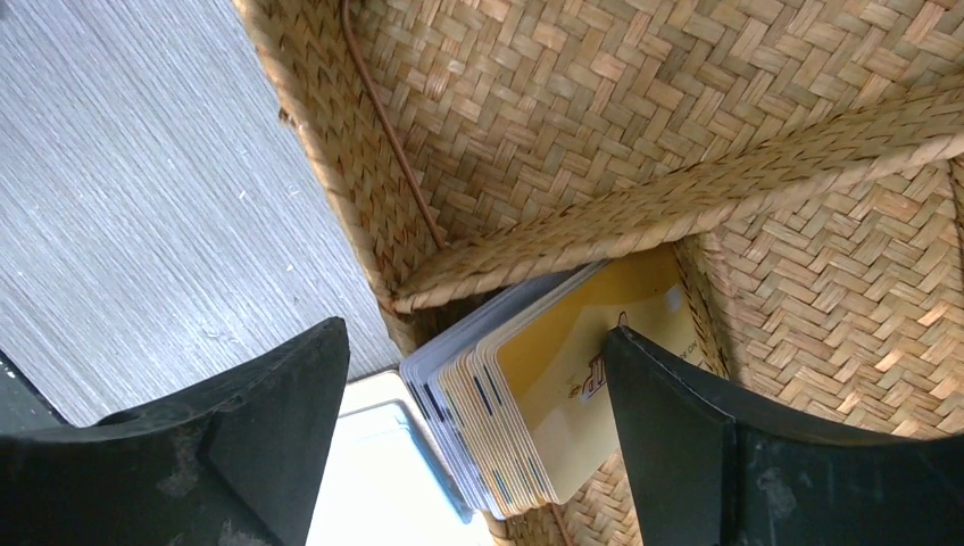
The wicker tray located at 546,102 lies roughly three inches from the fingertips.
